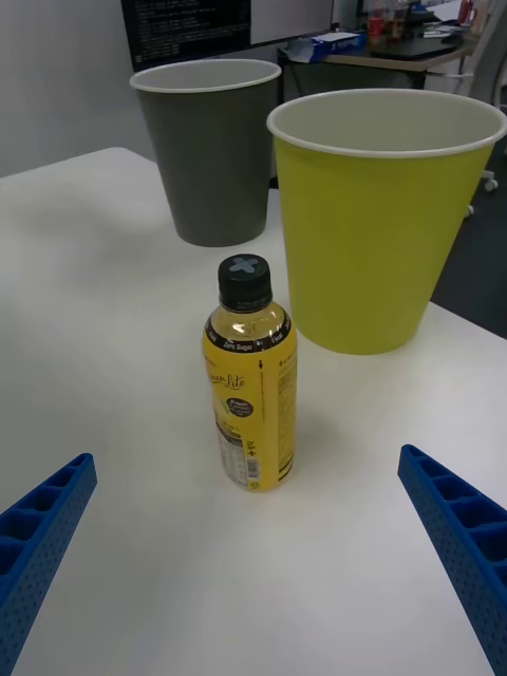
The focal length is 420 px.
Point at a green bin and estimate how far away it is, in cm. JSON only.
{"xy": [381, 223], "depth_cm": 34.5}
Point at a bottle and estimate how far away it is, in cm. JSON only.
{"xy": [250, 375], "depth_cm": 25.5}
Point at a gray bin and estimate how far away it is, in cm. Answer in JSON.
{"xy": [209, 149], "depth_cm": 54.9}
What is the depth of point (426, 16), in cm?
248.9
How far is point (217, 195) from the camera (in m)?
0.601
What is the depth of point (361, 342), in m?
0.455
